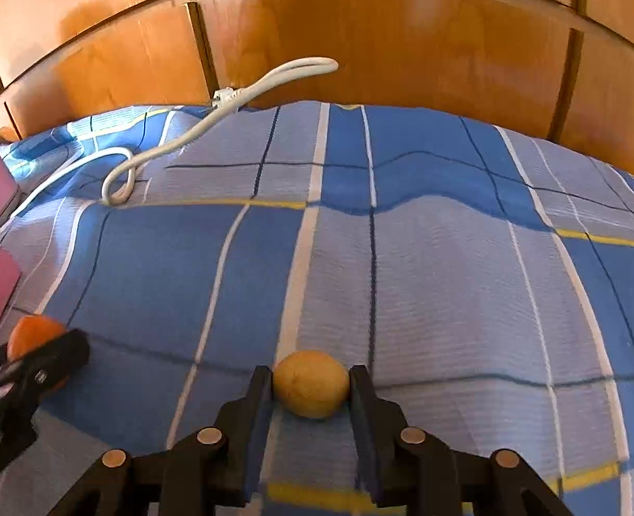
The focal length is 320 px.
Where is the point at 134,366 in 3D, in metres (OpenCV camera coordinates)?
(-0.089, 0.051, 0.131)

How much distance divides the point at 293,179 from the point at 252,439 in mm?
176

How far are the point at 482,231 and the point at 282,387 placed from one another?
141mm

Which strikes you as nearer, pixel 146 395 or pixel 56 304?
pixel 146 395

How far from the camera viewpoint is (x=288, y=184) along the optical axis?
215 millimetres

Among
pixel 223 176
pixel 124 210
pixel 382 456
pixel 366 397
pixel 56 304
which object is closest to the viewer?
pixel 382 456

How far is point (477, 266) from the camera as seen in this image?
154 mm

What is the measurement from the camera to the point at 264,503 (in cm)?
9.0

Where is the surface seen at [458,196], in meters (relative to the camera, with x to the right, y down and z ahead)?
(0.091, -0.041, 0.190)

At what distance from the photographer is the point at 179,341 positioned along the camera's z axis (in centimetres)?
14.0

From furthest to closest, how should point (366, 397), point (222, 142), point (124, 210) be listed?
point (222, 142) > point (124, 210) > point (366, 397)

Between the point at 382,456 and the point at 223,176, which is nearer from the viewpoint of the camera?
the point at 382,456

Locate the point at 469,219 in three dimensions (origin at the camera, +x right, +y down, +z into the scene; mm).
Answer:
(91, -25, 176)

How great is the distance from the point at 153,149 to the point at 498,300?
0.206 meters

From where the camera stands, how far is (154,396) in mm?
120

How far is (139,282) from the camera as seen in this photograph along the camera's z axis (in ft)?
0.540

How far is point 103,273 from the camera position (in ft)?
0.554

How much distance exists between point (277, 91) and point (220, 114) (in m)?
0.189

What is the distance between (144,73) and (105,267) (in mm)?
261

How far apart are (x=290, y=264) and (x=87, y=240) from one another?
0.152 meters

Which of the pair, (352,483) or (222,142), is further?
(222,142)

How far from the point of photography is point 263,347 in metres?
0.138

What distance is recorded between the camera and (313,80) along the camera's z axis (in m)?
0.293
